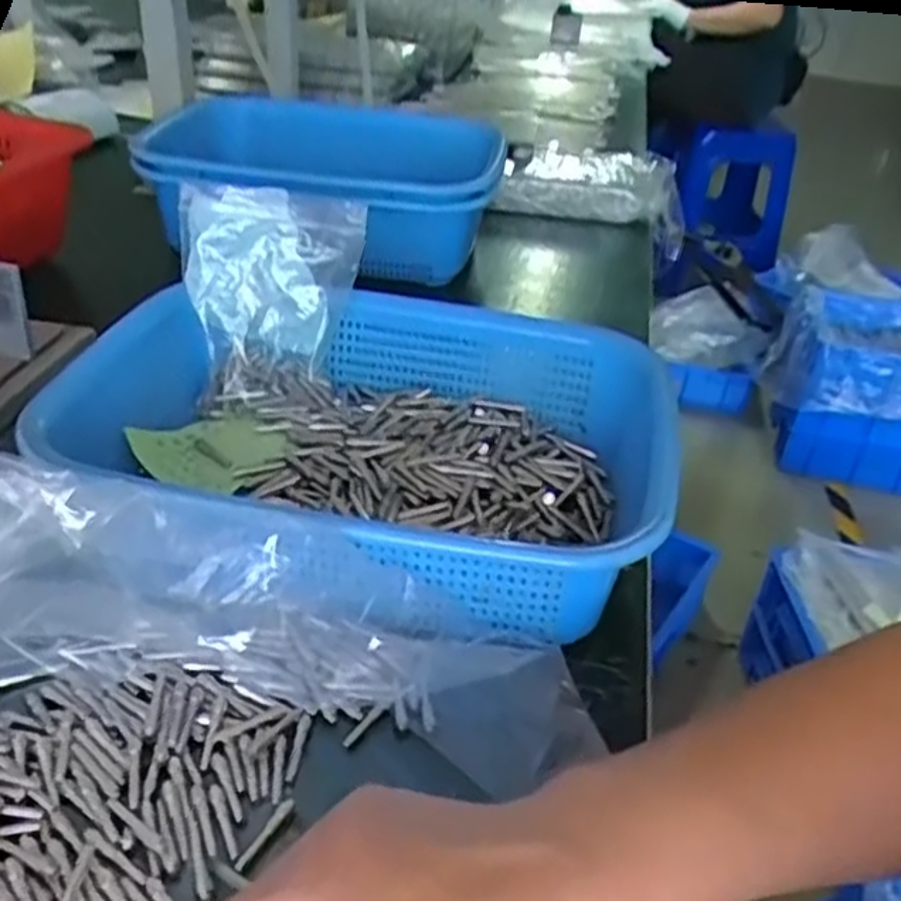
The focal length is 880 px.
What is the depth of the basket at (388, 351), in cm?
45.0
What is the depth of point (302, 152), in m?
0.72
